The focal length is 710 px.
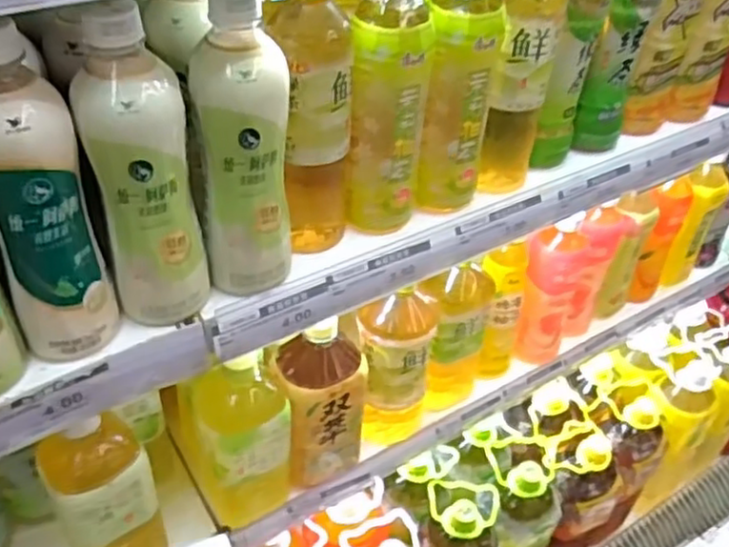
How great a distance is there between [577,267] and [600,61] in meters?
0.253

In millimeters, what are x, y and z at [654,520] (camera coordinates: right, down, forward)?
(479, 409, 1170)

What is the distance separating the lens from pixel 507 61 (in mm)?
564

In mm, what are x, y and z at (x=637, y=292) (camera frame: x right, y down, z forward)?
(381, 26, 987)

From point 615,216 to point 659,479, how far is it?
0.533 meters

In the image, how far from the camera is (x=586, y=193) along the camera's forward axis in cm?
68.1

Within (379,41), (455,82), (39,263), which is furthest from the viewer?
(455,82)

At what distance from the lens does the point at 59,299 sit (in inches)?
17.12

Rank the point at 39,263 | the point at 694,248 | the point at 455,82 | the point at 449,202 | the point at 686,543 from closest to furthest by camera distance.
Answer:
1. the point at 39,263
2. the point at 455,82
3. the point at 449,202
4. the point at 694,248
5. the point at 686,543

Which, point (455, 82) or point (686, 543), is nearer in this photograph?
point (455, 82)

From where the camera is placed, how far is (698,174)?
91.5cm

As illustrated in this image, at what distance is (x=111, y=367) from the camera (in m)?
0.479

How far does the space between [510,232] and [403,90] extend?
0.197 m

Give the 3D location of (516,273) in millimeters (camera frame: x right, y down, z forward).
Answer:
(169, 1, 783)

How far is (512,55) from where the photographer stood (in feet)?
1.821

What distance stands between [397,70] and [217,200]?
0.499ft

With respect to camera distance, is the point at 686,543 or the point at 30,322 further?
the point at 686,543

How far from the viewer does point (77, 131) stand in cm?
39.9

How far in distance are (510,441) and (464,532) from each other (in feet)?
0.554

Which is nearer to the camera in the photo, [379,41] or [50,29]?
[50,29]

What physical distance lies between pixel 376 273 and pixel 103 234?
8.43 inches

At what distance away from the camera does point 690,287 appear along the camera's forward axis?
1.040 metres

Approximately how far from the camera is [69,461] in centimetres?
57.4
